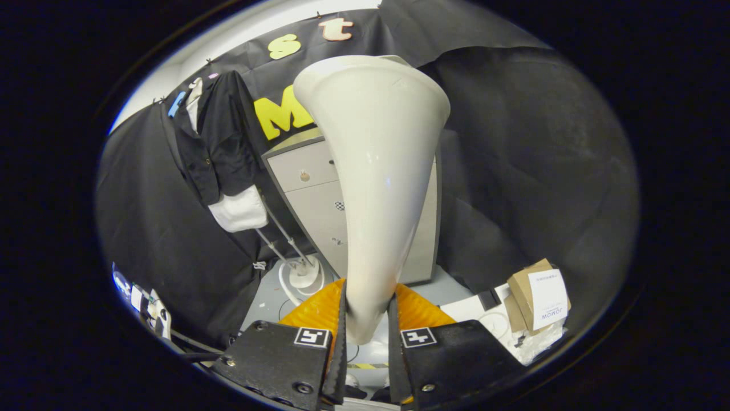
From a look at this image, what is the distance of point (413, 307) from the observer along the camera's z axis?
9.5cm

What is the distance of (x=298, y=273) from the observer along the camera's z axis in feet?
3.555

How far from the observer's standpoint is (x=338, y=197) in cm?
56.4

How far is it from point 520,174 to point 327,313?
0.637 m

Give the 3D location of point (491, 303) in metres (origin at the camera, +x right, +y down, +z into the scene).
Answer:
(0.342, 0.308, 0.358)

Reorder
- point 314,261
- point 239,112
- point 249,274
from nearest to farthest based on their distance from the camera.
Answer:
1. point 239,112
2. point 314,261
3. point 249,274

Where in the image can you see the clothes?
(219, 142)

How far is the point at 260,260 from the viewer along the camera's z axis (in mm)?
1516

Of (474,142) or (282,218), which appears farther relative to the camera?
(282,218)

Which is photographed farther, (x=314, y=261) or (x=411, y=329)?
(x=314, y=261)

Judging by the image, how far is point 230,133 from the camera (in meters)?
0.454

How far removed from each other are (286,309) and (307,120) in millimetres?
1474

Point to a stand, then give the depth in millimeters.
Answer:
(304, 275), 1076 millimeters

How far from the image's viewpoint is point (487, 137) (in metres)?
0.504

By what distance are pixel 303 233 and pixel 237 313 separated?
112.1 cm

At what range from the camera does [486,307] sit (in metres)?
0.353

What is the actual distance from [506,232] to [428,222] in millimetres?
327

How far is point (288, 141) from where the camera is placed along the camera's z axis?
534 millimetres

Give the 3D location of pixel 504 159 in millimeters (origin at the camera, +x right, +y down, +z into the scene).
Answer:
(453, -187, 474)
